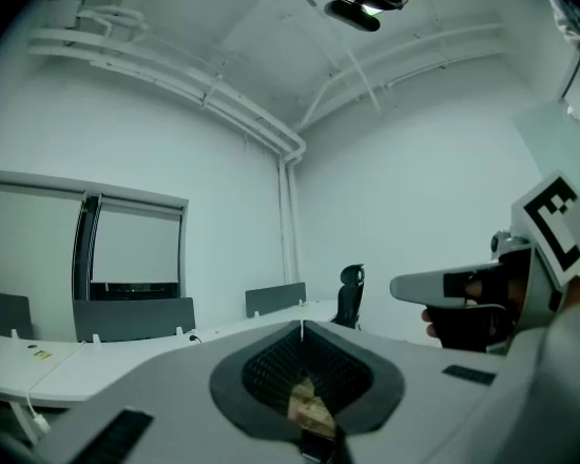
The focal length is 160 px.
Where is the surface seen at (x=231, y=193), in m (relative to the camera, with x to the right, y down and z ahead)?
(-0.587, -0.389, 1.552)

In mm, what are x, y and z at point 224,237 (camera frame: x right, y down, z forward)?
(-591, 47, 1385)

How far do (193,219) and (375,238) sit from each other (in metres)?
1.751

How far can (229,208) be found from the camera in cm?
149.8

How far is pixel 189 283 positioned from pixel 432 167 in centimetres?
251.6

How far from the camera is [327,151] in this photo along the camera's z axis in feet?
7.013

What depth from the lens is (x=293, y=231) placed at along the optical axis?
2077 mm

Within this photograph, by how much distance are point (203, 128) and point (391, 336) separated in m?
2.963

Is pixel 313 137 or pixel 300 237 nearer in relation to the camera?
pixel 300 237

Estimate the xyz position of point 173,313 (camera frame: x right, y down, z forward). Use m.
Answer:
(-0.778, 0.522, 0.852)

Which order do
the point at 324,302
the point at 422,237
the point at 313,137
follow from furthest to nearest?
the point at 313,137
the point at 324,302
the point at 422,237

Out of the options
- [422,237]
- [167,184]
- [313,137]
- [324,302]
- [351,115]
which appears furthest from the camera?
[313,137]

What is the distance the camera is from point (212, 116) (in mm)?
1551

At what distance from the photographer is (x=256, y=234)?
65.68 inches

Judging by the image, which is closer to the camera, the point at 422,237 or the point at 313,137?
the point at 422,237

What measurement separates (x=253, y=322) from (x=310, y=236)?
126.1 centimetres

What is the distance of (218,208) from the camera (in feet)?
4.635

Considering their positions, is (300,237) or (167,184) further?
(300,237)

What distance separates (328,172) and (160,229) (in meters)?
1.993

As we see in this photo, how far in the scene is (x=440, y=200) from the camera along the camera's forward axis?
1.199 meters

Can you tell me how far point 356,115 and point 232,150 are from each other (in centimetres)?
178.6

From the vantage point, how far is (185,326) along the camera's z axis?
877 millimetres

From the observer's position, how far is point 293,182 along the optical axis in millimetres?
2294
